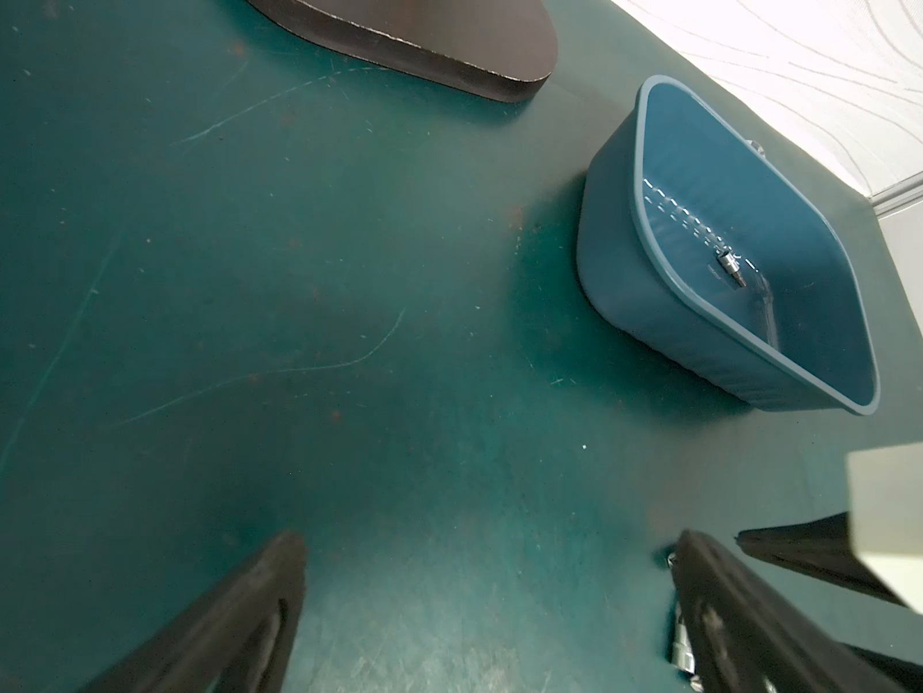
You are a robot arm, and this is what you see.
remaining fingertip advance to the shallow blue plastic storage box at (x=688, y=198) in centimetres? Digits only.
26.5
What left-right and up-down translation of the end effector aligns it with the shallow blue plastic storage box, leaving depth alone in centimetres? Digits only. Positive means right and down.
[15.8, -4.0]
